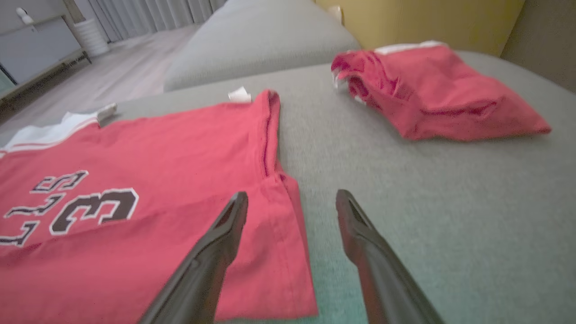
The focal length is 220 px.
how far is it the surface at (227, 130) to the surface at (238, 169)
Report lengths in mm. Return JSON.
=> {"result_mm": 69}
Is the surface at (248, 115) less than 500mm out from the lens? Return JSON.
=> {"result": true}
Find out if the surface at (289, 147) is farther than 300mm from the camera
Return JSON.
=> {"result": false}
What distance separates the surface at (513, 292) from the camera? Report lengths in mm. Return JSON.
=> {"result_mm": 116}
Say how far the surface at (513, 292) is from the surface at (138, 44). Report lengths in mm. Return JSON.
=> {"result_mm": 3763}
